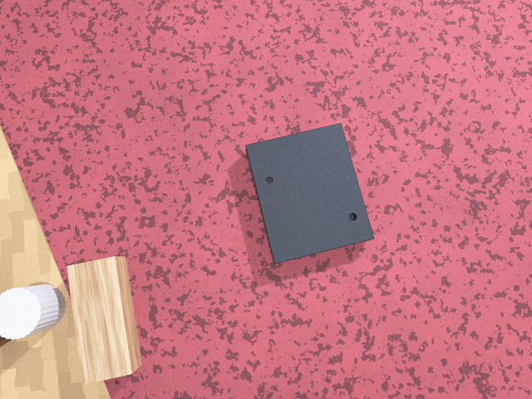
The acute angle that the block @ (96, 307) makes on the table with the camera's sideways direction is 78°.
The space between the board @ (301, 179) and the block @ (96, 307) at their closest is 4 inches.
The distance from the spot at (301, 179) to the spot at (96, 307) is 6 inches.
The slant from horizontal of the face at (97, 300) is 0°.
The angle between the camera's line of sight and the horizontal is 81°.
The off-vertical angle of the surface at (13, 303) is 90°.
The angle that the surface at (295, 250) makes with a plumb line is 90°.
